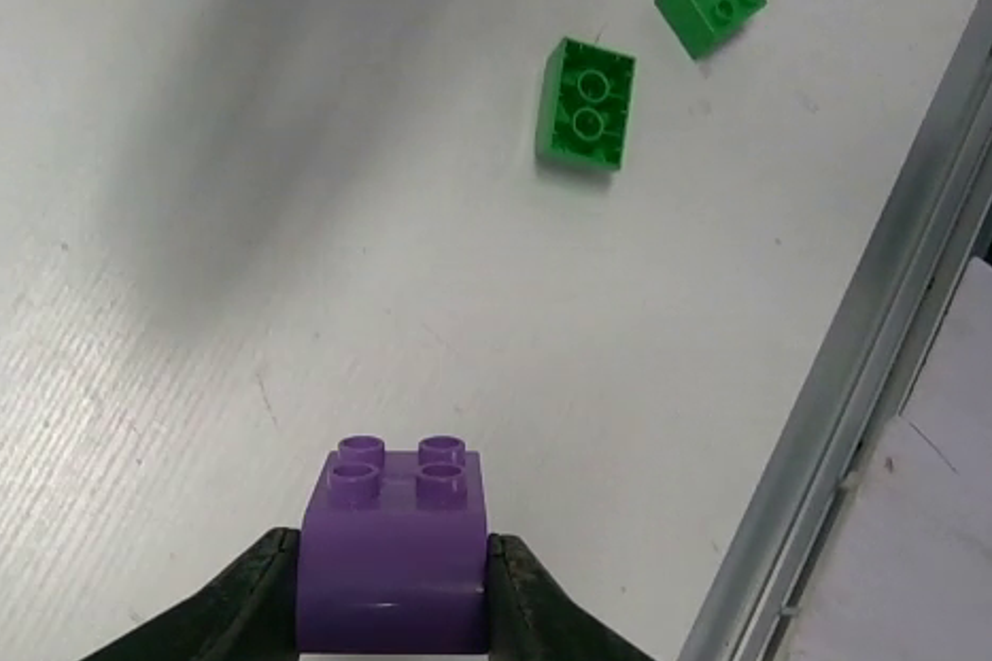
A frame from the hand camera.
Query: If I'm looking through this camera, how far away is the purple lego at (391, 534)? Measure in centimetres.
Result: Around 13.7 centimetres.
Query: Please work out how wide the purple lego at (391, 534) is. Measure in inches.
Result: About 1.2 inches across.
